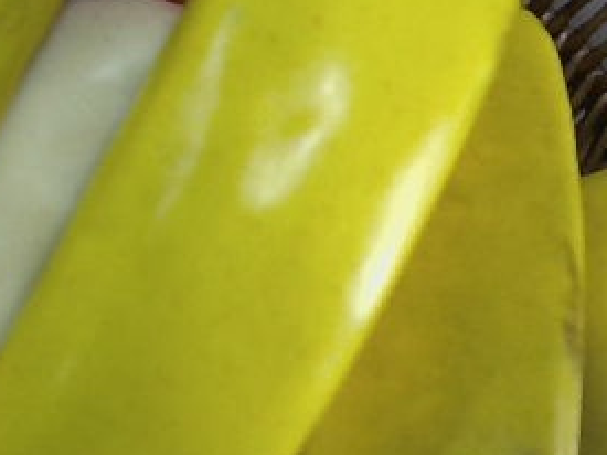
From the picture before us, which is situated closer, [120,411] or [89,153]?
[120,411]

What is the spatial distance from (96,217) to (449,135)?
42 millimetres

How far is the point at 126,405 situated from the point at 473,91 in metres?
0.06

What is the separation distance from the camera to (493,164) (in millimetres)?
139

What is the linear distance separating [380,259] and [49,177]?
46 millimetres

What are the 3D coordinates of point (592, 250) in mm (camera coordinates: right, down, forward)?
(50, 4, 175)

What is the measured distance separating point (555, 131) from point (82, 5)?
0.226 feet

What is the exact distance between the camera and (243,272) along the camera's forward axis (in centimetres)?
11.0

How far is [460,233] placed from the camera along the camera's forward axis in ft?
0.44

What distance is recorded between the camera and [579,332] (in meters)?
0.14

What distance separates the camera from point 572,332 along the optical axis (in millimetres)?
135

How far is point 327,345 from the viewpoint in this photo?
0.367 feet

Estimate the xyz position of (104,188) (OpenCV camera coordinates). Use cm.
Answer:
(-2.3, -0.4, 11.6)

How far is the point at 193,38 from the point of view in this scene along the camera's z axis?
0.12 meters

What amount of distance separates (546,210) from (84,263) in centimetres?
6.3

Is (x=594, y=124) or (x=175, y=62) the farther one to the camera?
(x=594, y=124)

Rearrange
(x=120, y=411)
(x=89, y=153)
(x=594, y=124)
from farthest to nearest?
(x=594, y=124), (x=89, y=153), (x=120, y=411)

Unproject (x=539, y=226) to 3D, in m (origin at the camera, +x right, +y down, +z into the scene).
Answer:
(0.032, 0.000, 0.138)

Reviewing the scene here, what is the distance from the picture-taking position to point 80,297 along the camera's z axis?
0.363 feet

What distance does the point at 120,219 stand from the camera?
4.42 inches

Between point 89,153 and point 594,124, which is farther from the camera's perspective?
point 594,124

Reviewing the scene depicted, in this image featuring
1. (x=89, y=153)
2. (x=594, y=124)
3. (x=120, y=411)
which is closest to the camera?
(x=120, y=411)
